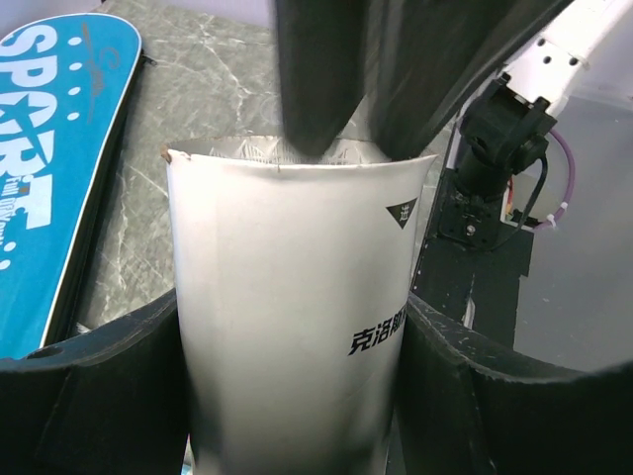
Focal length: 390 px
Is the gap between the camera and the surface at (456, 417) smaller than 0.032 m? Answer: no
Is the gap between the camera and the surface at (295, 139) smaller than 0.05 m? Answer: no
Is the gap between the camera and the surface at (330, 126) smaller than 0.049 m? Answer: no
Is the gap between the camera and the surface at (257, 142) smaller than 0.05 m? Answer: no
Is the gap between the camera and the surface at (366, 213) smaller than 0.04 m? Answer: no
